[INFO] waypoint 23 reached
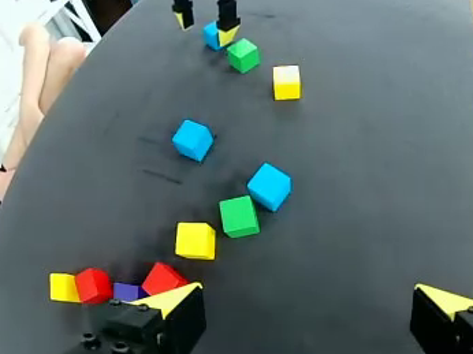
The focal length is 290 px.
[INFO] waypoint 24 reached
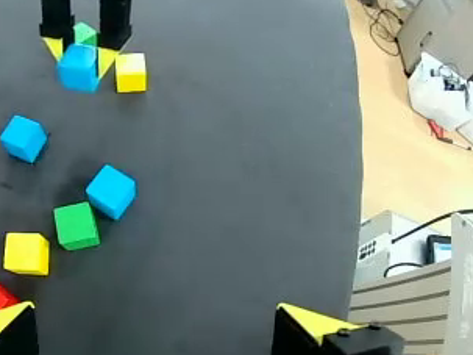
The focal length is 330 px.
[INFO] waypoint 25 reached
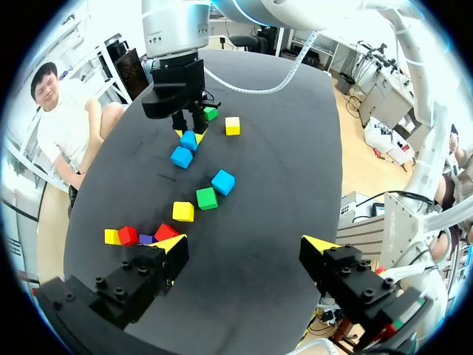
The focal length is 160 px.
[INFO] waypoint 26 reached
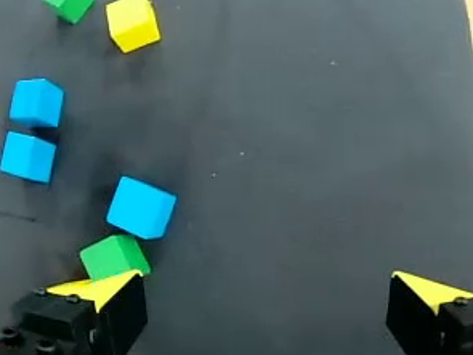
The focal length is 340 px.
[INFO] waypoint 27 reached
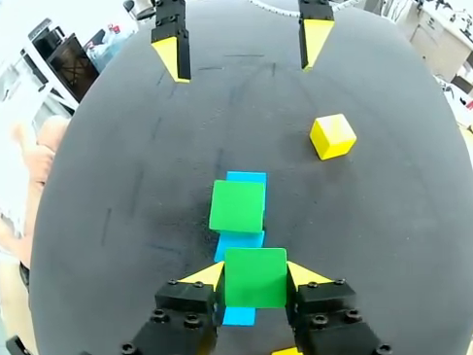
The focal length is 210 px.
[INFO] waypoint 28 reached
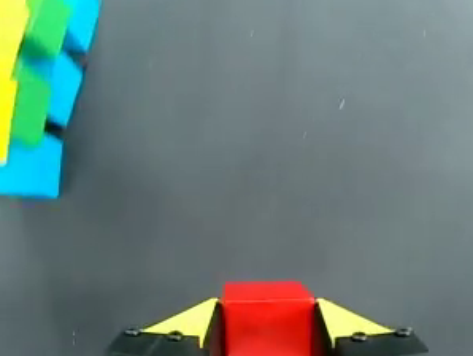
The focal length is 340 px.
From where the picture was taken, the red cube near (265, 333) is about 10.1 cm away.
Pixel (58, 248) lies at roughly 16.0 cm from the camera.
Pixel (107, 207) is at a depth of 16.4 cm.
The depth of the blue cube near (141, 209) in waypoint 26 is 19.6 cm.
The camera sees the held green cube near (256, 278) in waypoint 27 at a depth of 8.8 cm.
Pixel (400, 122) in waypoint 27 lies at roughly 19.4 cm from the camera.
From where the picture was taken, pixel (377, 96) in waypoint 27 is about 21.3 cm away.
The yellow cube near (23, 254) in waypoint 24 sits 20.9 cm from the camera.
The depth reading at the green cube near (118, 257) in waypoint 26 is 19.4 cm.
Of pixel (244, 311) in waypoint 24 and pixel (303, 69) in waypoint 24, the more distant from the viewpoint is pixel (303, 69) in waypoint 24.
